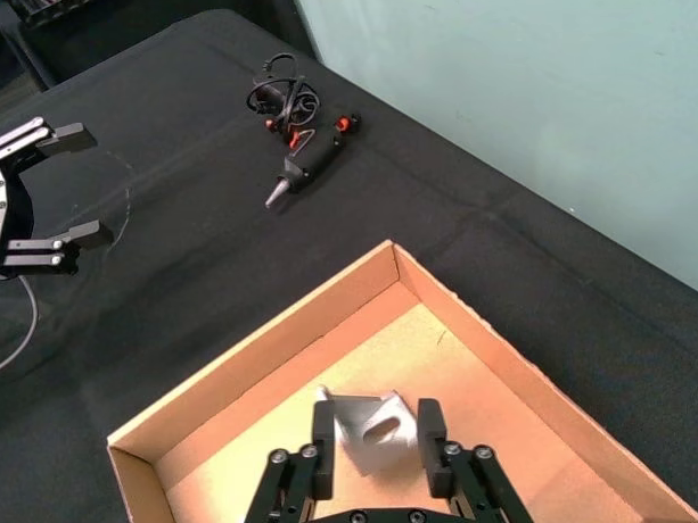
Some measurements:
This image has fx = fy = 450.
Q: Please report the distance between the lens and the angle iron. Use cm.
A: 24.1 centimetres
